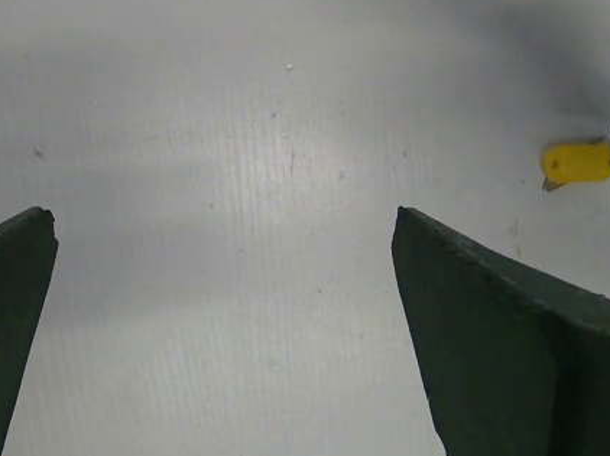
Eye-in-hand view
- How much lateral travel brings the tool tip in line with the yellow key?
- right 0.199 m
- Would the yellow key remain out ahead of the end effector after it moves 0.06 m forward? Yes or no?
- yes
